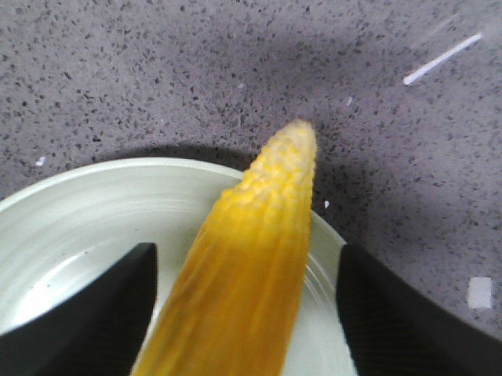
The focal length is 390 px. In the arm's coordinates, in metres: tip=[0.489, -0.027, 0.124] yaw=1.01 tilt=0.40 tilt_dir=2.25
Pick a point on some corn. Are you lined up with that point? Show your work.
Corn: pixel (225, 323)
Where the gripper would land: (252, 272)
Error right in the image ≈ -0.008 m
Error up in the image ≈ -0.011 m
Image right, in the arm's axes = (cos(yaw), sin(yaw)) = (cos(1.01), sin(1.01)) = (0.532, 0.847)
Image up, in the arm's axes = (-sin(yaw), cos(yaw)) = (-0.847, 0.532)
Move = error right · image right + error up · image up = -0.008 · (0.532, 0.847) + (-0.011) · (-0.847, 0.532) = (0.005, -0.013) m
Goal = tip + move = (0.489, -0.027) + (0.005, -0.013) = (0.494, -0.040) m
Distance to move = √(0.005² + (-0.013)²) = 0.014 m
Lined up (within 0.02 m)? 0.014 < 0.02, so yes
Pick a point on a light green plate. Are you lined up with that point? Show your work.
Light green plate: pixel (68, 225)
Where the gripper would land: (252, 272)
Error right in the image ≈ -0.067 m
Error up in the image ≈ 0.009 m
Image right, in the arm's axes = (cos(yaw), sin(yaw)) = (cos(1.01), sin(1.01)) = (0.532, 0.847)
Image up, in the arm's axes = (-sin(yaw), cos(yaw)) = (-0.847, 0.532)
Move = error right · image right + error up · image up = -0.067 · (0.532, 0.847) + 0.009 · (-0.847, 0.532) = (-0.043, -0.052) m
Goal = tip + move = (0.489, -0.027) + (-0.043, -0.052) = (0.446, -0.079) m
Distance to move = √((-0.043)² + (-0.052)²) = 0.067 m
Lined up (within 0.02 m)? 0.067 ≥ 0.02, so no
